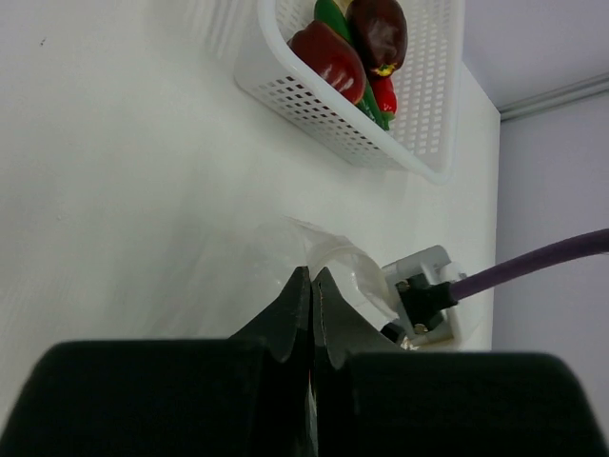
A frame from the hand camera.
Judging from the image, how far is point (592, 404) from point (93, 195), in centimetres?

74.3 cm

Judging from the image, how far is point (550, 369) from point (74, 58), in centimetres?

31.7 cm

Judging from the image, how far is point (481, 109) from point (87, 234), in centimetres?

74.9 cm

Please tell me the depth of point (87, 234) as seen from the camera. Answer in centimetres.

25.0 cm

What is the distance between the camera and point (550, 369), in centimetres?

3.2 cm

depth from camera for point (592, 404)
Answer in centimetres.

58.1 cm

